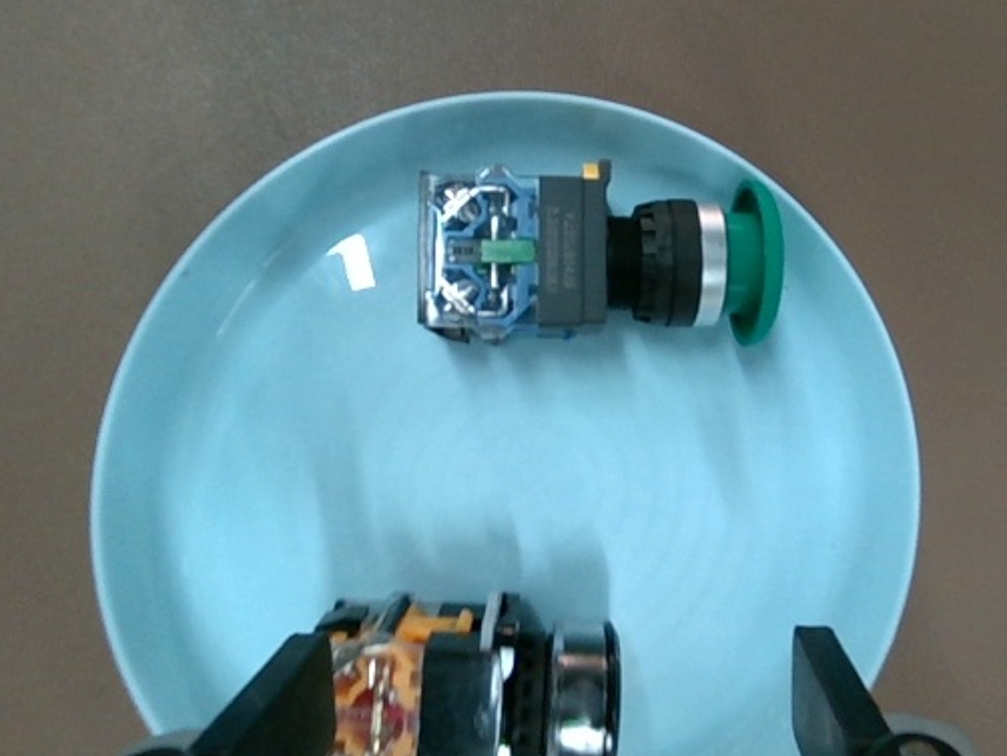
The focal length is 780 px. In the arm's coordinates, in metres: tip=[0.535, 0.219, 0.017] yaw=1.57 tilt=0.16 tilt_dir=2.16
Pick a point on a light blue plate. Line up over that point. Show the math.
Light blue plate: at (687, 488)
Spot straight below the gripper: (565, 634)
Gap right in the image ≈ 0.033 m
Gap up in the image ≈ 0.027 m
Image right, in the arm's axes = (cos(yaw), sin(yaw)) = (cos(1.57), sin(1.57)) = (0.001, 1.000)
Image up, in the arm's axes = (-sin(yaw), cos(yaw)) = (-1.000, 0.001)
Move = gap right · image right + gap up · image up = 0.033 · (0.001, 1.000) + 0.027 · (-1.000, 0.001) = (-0.027, 0.033) m
Target = tip + move = (0.535, 0.219) + (-0.027, 0.033) = (0.508, 0.252) m
Length of the move = √((-0.027)² + 0.033²) = 0.043 m
Lined up before moving (within 0.02 m)? 0.043 ≥ 0.02, so no
